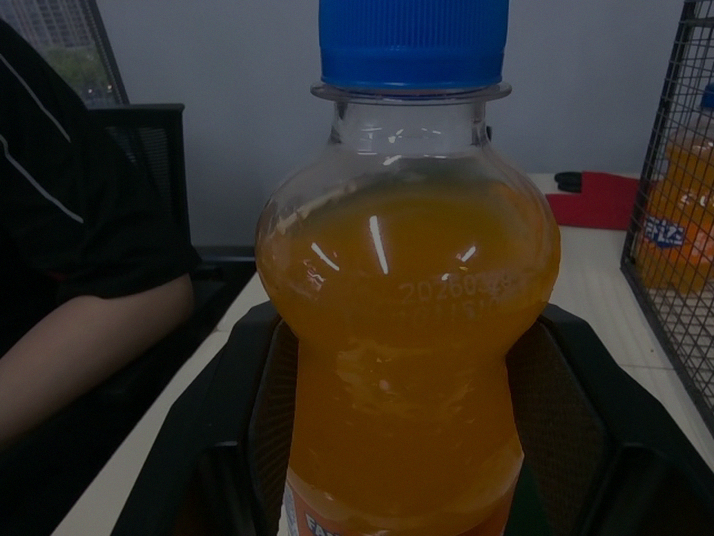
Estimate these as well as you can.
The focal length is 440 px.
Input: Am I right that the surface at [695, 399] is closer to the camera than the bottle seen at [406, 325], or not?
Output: no
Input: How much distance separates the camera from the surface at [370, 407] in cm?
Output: 8.0
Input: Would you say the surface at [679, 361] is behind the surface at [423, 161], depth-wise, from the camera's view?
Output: yes
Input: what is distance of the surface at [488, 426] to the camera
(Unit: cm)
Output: 8.7
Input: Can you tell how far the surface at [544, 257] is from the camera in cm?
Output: 7.4
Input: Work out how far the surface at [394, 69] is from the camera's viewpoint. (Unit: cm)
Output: 6.2
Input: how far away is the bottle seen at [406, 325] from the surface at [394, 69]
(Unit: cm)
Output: 3.8
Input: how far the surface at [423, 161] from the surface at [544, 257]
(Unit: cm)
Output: 2.6
